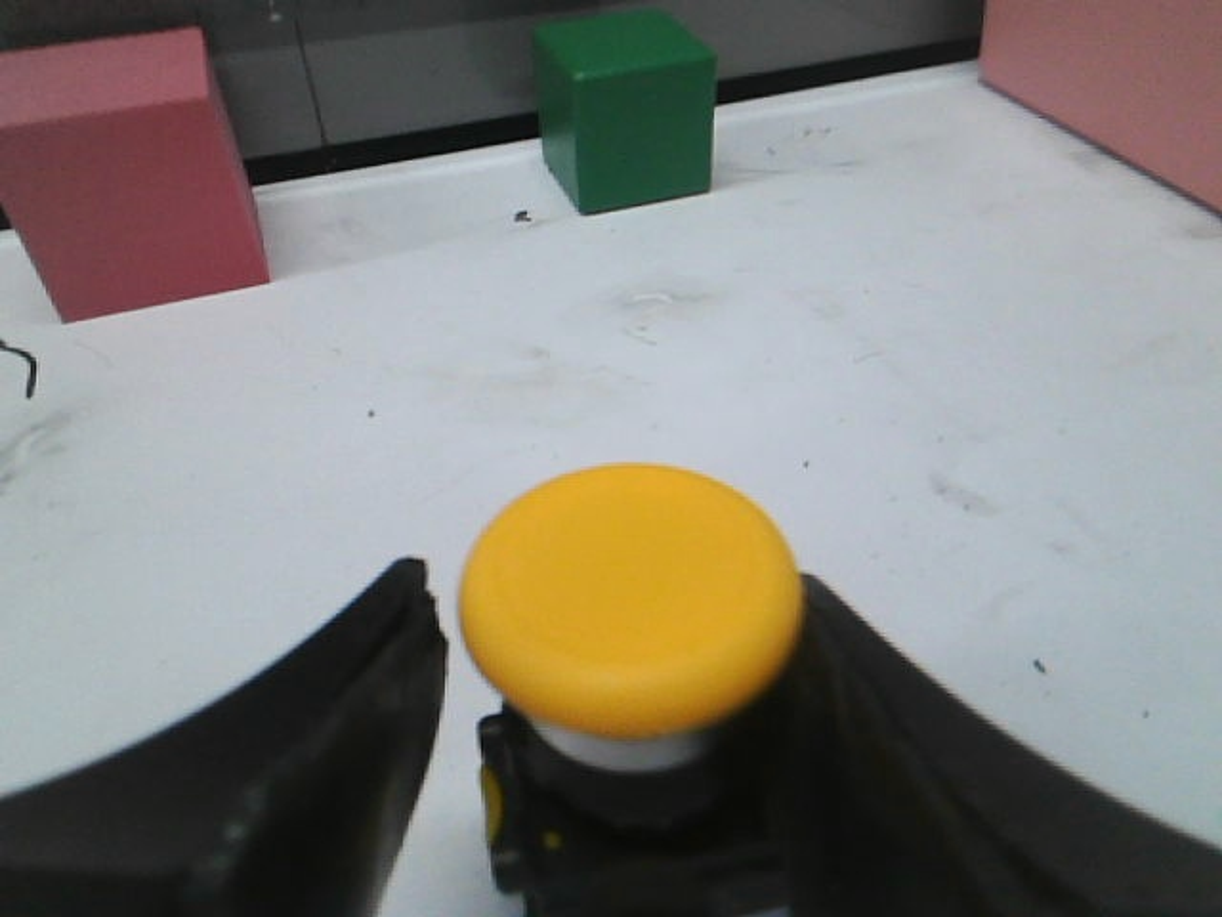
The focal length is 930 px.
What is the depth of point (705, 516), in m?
0.114
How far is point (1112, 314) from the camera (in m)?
0.268
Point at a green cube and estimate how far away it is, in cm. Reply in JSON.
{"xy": [625, 81], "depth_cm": 29.1}
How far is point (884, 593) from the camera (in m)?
0.194
